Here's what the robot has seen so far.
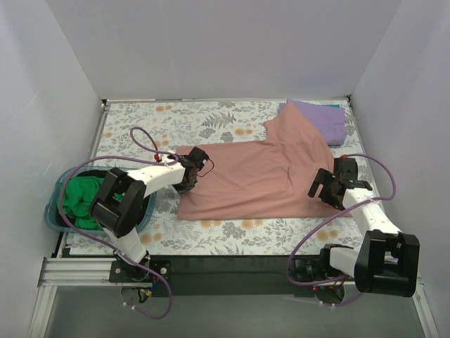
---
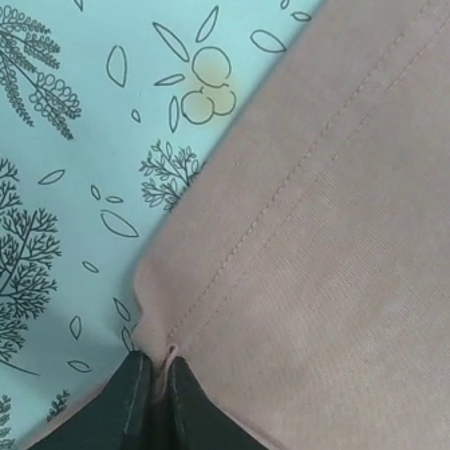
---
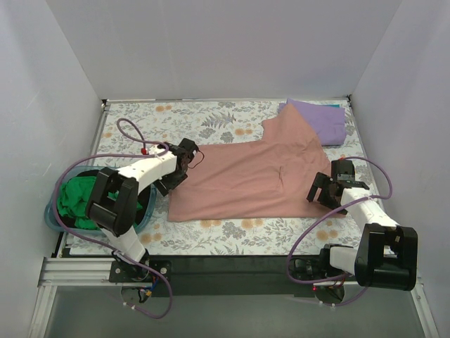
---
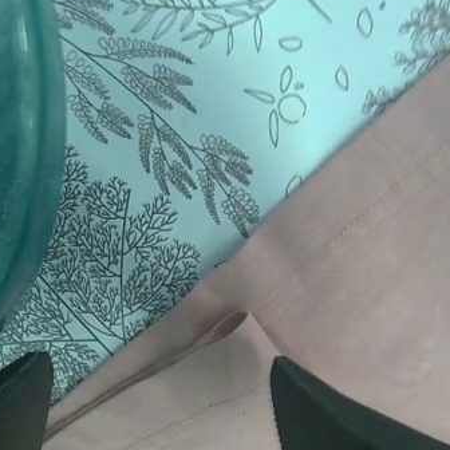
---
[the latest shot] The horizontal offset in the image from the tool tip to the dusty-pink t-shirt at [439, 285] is 9.0 centimeters to the right.
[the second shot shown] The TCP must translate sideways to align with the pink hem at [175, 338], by 0.6 centimeters to the right.
